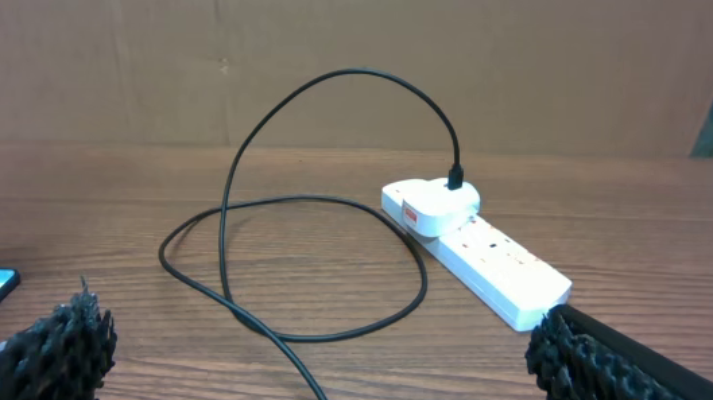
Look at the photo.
(1) left or right of the jaws: the white adapter at <520, 287>
Solution: Right.
(2) How far forward is the white adapter at <520, 287>, measured from the fingertips along where the gripper points?
Solution: 19.3 cm.
